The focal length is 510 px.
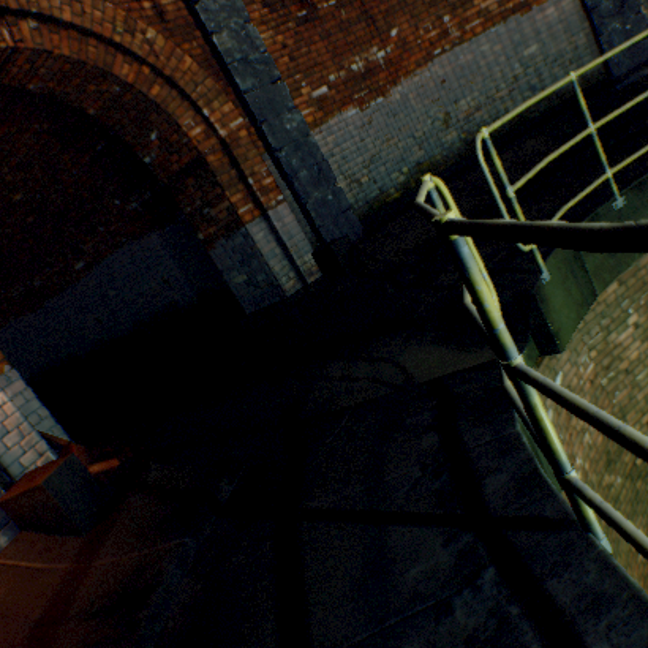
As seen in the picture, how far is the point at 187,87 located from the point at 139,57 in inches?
22.5

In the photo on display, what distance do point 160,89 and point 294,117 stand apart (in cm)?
172

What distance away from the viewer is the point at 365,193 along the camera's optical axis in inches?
299

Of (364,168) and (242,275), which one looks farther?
(364,168)

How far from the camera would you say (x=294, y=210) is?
22.9 ft

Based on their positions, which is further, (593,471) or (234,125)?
(234,125)

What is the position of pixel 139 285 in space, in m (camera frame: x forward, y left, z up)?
(9.28, 3.29, 0.70)

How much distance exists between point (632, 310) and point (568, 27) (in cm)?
511

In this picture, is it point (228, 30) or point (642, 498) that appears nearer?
point (642, 498)

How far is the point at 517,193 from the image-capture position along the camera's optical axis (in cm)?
676

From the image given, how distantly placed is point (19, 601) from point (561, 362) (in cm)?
461

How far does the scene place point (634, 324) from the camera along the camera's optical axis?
211 inches

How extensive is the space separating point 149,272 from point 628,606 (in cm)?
867

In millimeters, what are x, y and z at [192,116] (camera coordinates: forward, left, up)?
(6270, 1597, 2547)

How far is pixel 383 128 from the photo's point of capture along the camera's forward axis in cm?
764

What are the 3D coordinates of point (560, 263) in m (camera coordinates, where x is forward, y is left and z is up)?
(4.36, -2.09, 0.54)

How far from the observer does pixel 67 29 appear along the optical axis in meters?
5.45

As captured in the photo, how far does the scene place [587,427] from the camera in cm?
497

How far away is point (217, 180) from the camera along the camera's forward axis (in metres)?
6.46

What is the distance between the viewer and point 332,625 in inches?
78.1

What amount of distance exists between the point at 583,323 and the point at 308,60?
202 inches

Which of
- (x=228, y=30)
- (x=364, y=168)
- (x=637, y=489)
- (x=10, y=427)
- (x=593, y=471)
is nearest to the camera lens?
(x=10, y=427)

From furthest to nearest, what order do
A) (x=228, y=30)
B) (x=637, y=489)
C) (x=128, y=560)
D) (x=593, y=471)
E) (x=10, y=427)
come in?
1. (x=228, y=30)
2. (x=637, y=489)
3. (x=593, y=471)
4. (x=10, y=427)
5. (x=128, y=560)
